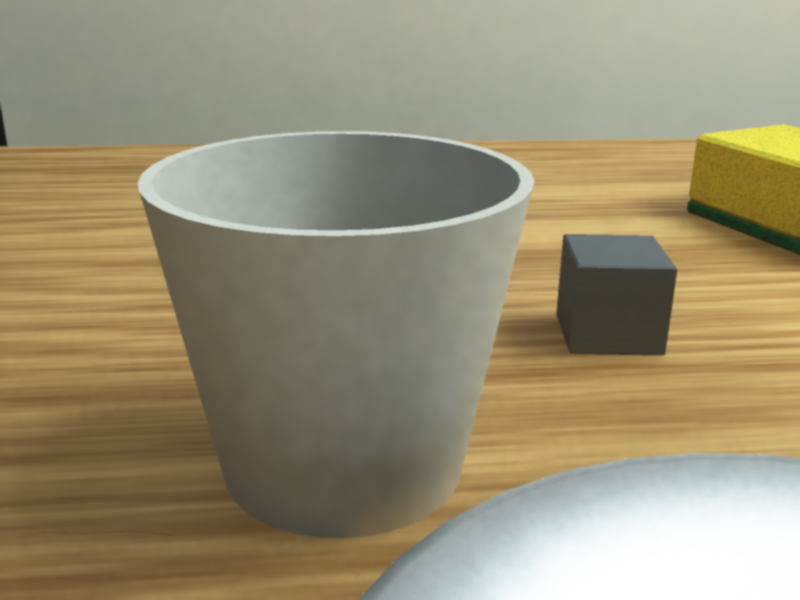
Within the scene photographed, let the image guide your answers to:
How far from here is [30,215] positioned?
420mm

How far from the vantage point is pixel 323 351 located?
0.173 meters

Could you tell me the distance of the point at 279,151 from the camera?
23.3 cm

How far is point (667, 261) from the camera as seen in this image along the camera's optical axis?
28.1 centimetres

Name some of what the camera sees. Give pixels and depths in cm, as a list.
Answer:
- cup (338, 318): 16.8 cm

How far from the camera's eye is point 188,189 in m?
0.213

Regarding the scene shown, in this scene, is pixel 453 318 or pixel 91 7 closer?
pixel 453 318

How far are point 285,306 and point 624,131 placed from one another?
0.572m

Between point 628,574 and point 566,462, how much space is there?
2.24 inches

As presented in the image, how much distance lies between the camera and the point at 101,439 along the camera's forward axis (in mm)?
239

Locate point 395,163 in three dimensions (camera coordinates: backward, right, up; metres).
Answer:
(-0.236, -0.001, 0.037)

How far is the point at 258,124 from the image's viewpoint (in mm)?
657

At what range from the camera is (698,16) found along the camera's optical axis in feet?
2.160

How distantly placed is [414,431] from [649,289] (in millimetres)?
122

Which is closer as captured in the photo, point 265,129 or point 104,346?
point 104,346

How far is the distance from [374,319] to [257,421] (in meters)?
0.038

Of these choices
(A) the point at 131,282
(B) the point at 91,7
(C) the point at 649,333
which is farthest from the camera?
(B) the point at 91,7

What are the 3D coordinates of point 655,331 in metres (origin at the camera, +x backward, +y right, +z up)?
(-0.285, 0.083, -0.010)
